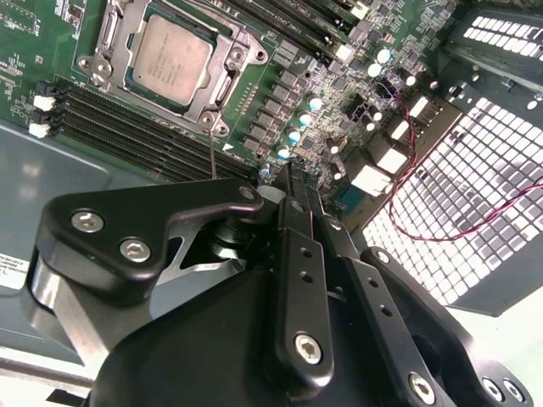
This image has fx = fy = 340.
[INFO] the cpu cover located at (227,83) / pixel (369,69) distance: 9 cm
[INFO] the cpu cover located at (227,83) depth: 21 cm
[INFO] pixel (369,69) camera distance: 21 cm
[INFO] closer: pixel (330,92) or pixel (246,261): Pixel (246,261)
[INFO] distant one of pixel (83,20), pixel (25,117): Pixel (25,117)
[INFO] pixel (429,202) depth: 19 cm
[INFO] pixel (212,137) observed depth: 23 cm
